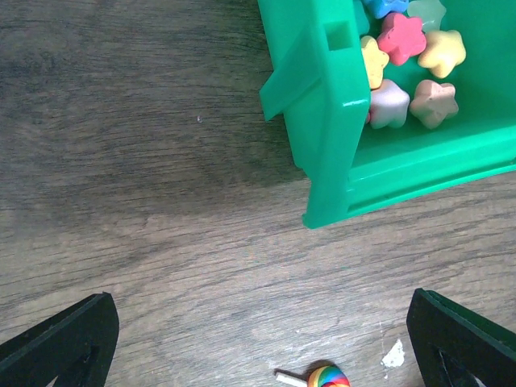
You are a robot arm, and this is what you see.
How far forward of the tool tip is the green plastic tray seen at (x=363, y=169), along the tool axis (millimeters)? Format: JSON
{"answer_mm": 39}
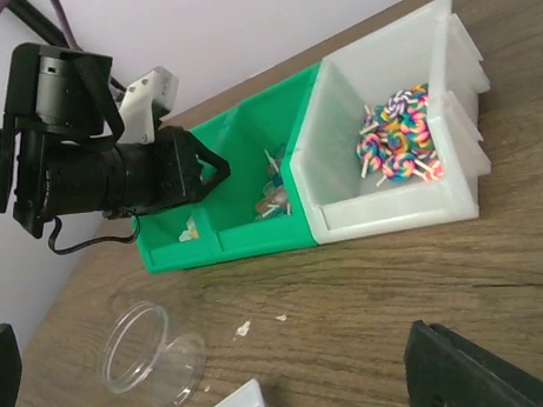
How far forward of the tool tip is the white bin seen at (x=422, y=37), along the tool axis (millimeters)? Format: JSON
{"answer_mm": 332}
